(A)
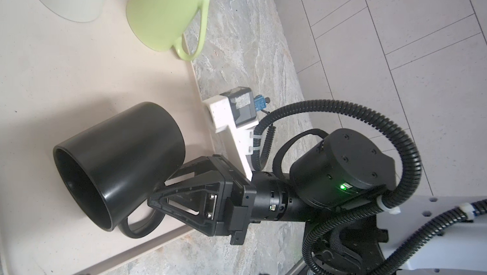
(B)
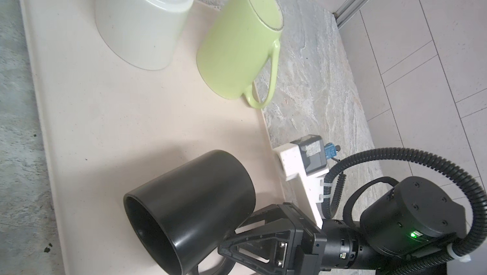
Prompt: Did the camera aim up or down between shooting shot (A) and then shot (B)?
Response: up

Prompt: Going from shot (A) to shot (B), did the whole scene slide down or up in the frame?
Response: down

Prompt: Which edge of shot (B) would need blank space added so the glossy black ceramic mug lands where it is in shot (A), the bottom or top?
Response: bottom

